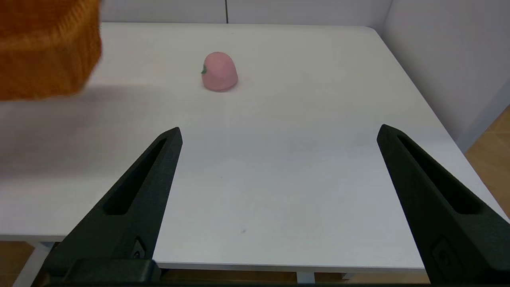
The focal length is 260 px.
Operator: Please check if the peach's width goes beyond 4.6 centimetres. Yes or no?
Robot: Yes.
